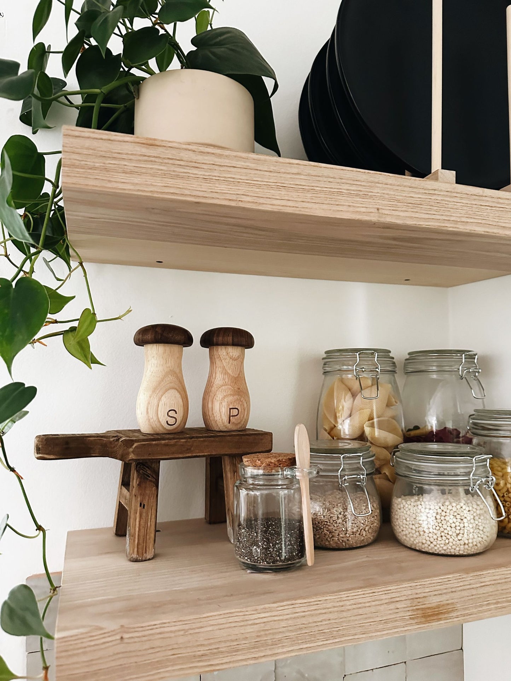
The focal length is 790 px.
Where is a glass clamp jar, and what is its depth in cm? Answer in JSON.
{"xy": [362, 406], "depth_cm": 95.5}
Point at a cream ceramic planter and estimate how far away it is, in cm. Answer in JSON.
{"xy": [195, 110], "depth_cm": 75.0}
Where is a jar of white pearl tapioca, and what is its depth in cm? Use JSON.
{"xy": [445, 498], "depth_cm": 83.0}
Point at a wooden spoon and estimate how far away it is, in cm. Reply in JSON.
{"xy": [304, 486], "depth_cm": 80.5}
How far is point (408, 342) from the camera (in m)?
1.105
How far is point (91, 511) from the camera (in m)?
0.933
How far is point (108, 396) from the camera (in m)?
0.945
